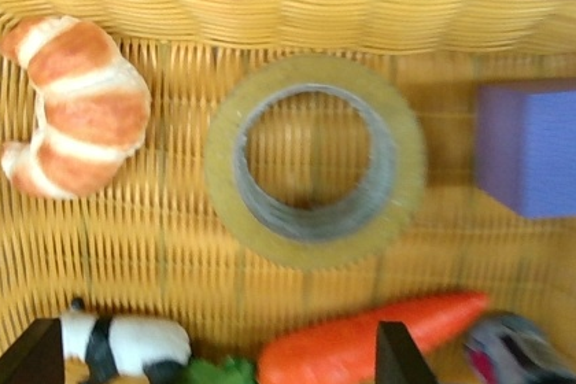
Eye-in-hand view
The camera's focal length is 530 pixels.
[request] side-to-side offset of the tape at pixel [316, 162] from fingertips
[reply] 2 inches right
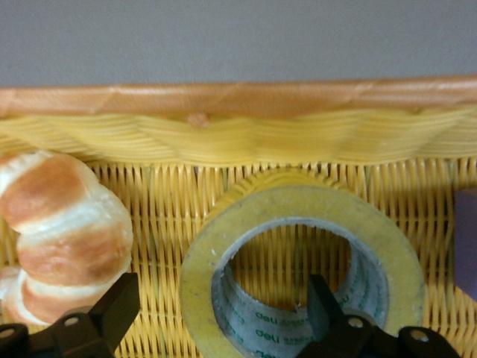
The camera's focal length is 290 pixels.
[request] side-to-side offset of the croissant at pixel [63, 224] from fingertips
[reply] 3 inches left
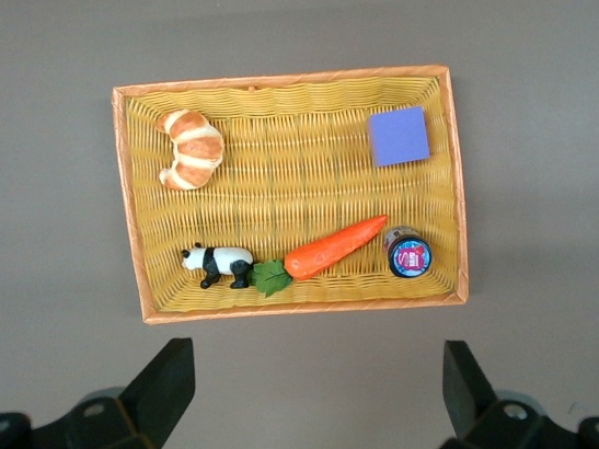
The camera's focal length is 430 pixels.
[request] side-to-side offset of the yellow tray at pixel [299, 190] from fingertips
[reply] 2 inches left
